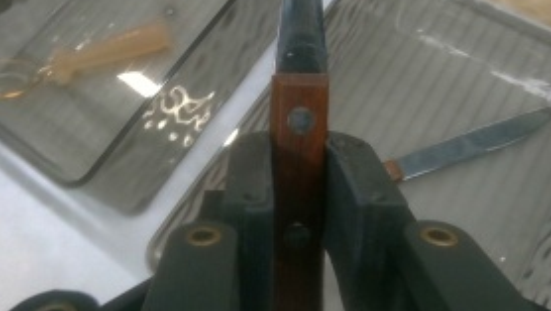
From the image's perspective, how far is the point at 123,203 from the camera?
0.22 metres

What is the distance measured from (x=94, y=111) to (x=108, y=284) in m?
0.11

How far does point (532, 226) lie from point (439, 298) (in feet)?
0.73

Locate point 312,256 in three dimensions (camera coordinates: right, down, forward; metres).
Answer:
(0.007, 0.021, 0.091)

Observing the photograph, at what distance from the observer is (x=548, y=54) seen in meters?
0.28

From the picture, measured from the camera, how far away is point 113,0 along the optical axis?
30.2cm

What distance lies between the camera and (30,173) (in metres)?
0.26

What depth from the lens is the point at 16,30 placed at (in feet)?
0.92

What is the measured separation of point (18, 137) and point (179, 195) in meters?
0.12

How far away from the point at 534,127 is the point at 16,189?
317 millimetres

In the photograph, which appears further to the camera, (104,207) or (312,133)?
(104,207)

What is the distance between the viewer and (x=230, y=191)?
7.5 cm

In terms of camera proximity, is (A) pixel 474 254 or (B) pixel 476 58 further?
(B) pixel 476 58

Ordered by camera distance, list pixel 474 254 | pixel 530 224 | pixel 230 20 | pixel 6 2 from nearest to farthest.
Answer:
pixel 474 254, pixel 230 20, pixel 530 224, pixel 6 2

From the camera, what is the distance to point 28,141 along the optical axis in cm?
26.9

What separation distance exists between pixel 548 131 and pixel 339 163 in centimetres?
23.3

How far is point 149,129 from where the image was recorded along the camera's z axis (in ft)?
0.68

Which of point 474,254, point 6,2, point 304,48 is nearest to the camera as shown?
point 474,254

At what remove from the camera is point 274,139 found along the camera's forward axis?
0.285 ft

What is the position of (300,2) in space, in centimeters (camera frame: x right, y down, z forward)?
(0.5, -3.1, 8.7)

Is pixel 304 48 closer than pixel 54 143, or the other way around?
pixel 304 48

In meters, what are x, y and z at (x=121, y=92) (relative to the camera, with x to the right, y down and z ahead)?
(-0.101, -0.042, 0.278)

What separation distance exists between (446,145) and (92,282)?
219 mm
